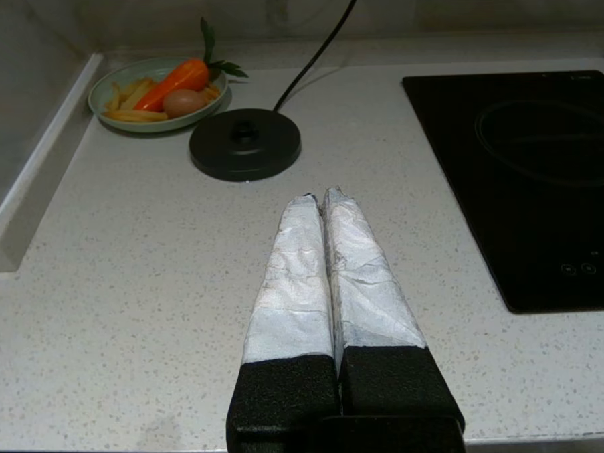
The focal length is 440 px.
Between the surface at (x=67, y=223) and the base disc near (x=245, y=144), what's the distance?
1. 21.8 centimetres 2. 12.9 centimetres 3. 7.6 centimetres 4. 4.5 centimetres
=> 1
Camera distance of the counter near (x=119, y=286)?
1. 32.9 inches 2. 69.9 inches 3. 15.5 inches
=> 3
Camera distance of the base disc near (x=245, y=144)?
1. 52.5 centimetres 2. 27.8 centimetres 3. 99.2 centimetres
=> 1
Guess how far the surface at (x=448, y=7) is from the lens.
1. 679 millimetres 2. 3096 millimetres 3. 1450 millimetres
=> 1
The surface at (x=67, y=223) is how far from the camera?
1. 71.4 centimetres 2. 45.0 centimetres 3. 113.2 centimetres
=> 2
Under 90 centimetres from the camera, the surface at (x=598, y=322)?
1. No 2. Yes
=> 2
